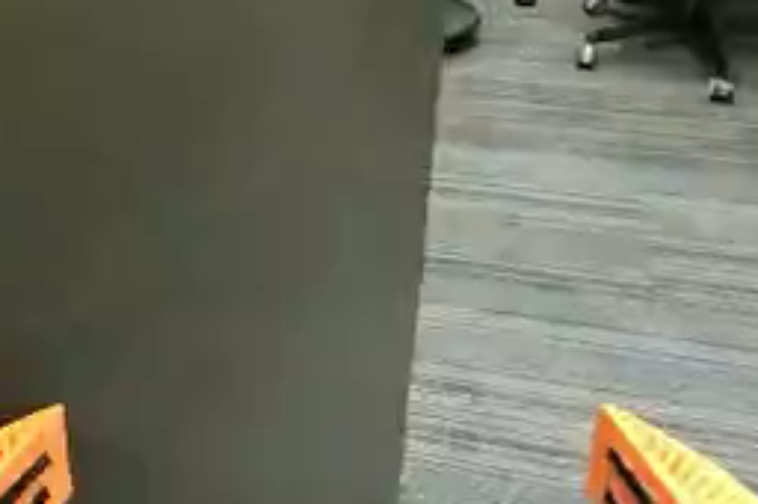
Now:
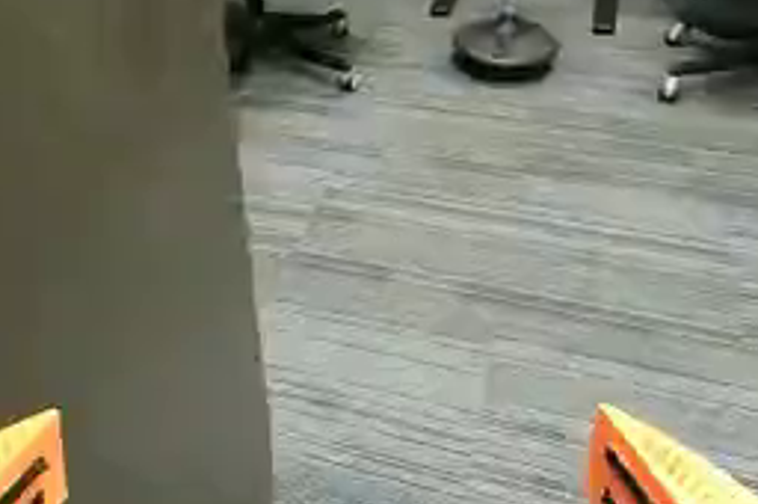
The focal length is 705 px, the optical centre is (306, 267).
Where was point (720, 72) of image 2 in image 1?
[633, 38]
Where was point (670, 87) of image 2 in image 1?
[588, 54]
